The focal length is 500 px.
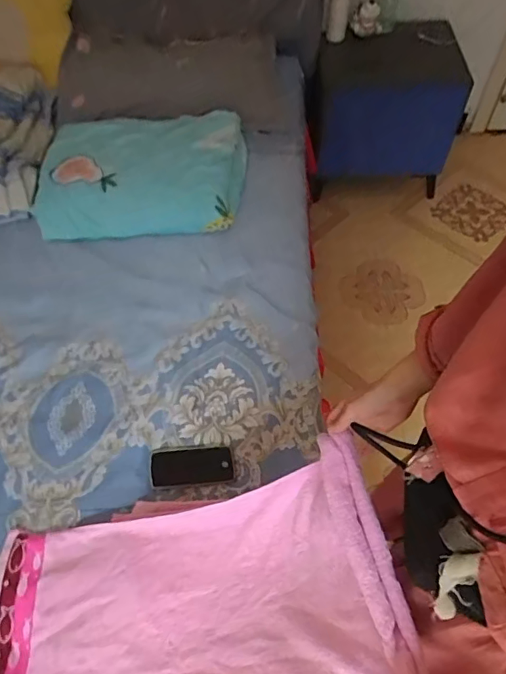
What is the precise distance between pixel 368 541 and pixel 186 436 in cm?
52.8

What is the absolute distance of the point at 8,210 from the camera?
1.519 m

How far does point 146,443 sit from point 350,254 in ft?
4.528

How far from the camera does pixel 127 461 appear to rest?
965 millimetres

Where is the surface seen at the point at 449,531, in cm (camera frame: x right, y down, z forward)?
(16.0, 16.0, 39.5)

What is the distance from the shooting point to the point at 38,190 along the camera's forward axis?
1.527 metres

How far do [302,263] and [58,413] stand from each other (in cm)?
77.9

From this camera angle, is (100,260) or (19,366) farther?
(100,260)

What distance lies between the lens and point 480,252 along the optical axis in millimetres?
2167

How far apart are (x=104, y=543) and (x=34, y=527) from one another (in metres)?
0.155

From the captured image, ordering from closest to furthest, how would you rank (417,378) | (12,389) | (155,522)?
(417,378), (155,522), (12,389)

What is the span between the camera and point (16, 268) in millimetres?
1391

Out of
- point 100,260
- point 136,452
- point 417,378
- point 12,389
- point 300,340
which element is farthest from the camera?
point 100,260

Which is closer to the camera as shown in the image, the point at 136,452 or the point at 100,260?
the point at 136,452

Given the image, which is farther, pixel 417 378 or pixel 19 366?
pixel 19 366

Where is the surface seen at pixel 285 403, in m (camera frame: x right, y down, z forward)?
(0.069, 0.147, 1.067)

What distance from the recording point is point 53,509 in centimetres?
91.9

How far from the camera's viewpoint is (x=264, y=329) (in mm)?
1195

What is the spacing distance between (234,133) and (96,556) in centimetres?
121.9

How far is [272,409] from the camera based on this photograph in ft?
3.461

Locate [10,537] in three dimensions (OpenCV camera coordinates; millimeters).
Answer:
(-452, 376, 879)

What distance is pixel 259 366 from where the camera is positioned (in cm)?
112.0

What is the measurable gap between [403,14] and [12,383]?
210.0cm
